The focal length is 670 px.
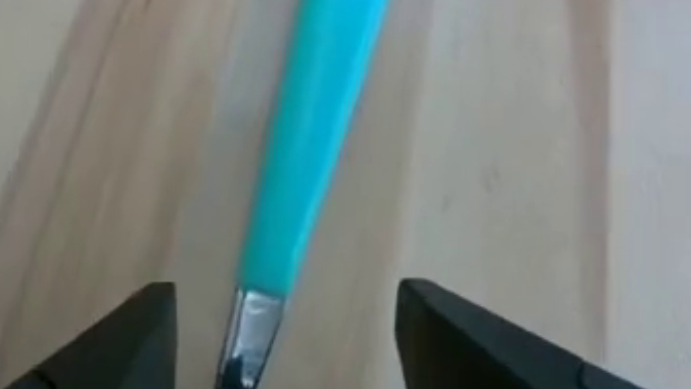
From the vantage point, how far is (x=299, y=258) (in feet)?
0.40

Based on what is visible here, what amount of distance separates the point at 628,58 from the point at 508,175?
5.0cm

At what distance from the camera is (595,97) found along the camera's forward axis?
169 millimetres

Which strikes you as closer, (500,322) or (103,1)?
(500,322)

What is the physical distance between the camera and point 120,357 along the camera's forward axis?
0.243ft

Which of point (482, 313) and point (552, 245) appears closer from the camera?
point (482, 313)

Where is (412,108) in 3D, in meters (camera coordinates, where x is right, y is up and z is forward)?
(0.014, 0.019, 0.153)

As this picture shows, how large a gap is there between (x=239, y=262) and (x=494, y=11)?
0.09 meters

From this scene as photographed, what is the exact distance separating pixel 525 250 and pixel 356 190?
0.04 metres

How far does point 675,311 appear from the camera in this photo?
0.15m

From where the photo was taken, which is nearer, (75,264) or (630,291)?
(75,264)

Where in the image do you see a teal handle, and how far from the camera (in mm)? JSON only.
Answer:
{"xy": [313, 108], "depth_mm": 132}

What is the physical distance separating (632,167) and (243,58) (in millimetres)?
91

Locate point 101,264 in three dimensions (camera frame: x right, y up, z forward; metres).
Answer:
(-0.046, -0.013, 0.120)

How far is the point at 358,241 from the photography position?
137 mm

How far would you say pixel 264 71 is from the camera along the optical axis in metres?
0.15

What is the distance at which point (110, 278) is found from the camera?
11.9cm

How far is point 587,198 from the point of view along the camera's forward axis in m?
0.16
